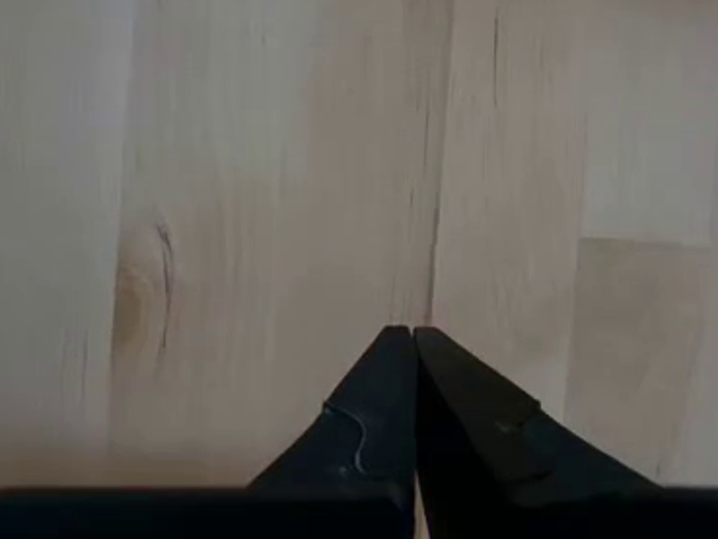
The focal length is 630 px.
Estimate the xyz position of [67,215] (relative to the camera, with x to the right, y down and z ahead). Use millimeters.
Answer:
(-81, -15, 172)

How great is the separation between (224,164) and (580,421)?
0.448 feet

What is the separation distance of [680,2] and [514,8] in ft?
0.186

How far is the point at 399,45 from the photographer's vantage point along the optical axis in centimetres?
18.6

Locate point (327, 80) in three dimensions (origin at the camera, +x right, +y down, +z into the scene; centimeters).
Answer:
(-0.9, -5.5, 18.2)

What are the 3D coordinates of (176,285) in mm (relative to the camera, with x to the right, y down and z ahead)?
(-52, 4, 178)

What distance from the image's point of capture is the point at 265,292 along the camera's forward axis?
0.600 ft

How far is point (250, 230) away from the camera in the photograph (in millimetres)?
181

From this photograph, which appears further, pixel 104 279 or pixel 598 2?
pixel 598 2

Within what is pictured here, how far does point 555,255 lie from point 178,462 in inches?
5.09

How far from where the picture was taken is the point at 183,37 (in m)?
0.174

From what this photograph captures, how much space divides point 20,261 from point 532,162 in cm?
15.2

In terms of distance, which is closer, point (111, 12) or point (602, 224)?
point (111, 12)

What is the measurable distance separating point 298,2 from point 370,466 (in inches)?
6.04

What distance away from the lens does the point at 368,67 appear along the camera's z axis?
0.184 m

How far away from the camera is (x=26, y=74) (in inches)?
6.59

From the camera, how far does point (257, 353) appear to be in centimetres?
18.4

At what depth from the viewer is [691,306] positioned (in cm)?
20.9

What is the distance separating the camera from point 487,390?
8.0cm

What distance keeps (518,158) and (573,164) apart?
1.8 centimetres

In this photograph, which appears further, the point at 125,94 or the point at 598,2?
the point at 598,2
